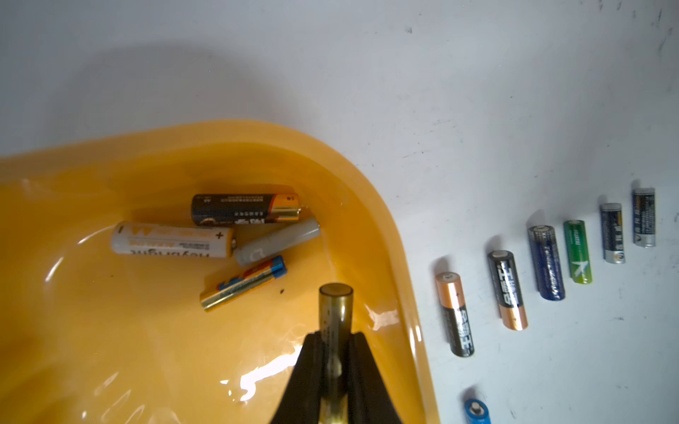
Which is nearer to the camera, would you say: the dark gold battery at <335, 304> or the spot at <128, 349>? dark gold battery at <335, 304>
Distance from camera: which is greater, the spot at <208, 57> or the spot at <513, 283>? spot at <513, 283>
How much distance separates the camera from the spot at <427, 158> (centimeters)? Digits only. 14.6
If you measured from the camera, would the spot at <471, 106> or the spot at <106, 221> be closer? spot at <106, 221>
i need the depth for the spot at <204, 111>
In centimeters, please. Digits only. 12.0
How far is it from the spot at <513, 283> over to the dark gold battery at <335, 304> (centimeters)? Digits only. 13.3
